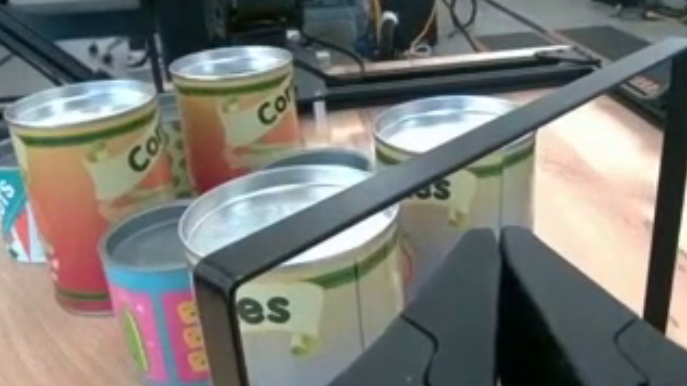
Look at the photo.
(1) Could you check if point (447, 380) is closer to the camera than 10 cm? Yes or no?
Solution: yes
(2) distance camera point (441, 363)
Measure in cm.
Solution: 6.5 cm
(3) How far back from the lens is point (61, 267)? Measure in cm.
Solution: 35.9 cm
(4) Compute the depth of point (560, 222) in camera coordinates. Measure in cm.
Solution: 45.7 cm
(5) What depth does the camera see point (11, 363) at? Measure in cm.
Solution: 31.9 cm
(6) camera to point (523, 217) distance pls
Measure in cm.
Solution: 28.9 cm
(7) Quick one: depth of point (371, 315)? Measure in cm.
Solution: 21.2 cm
